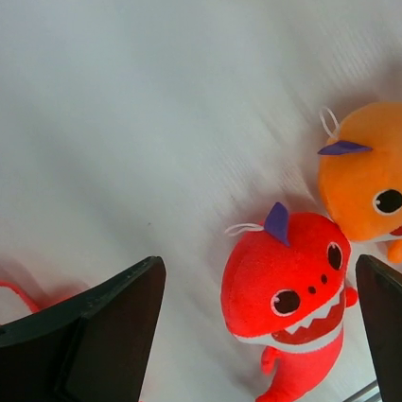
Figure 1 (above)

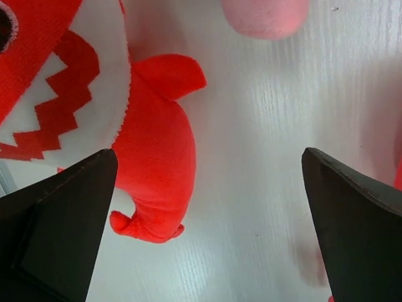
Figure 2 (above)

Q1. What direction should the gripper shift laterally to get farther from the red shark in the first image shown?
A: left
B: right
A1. A

